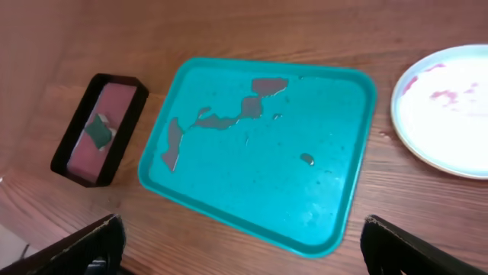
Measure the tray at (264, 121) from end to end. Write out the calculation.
Physical size ≈ 30.6 cm
Edge pixels: (230, 225), (295, 64)
Apparent size = √((295 - 230)² + (225 - 64)²) = 174 px
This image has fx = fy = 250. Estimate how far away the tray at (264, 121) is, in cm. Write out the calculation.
Distance = focal length · physical size / apparent size = 250 · 30.6 / 174 = 44.0 cm
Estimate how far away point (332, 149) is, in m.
0.390
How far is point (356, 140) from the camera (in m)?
0.379
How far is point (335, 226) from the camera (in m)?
0.352
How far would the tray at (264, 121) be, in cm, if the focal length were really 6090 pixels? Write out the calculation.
Distance = focal length · physical size / apparent size = 6090 · 30.6 / 174 = 1071.0 cm
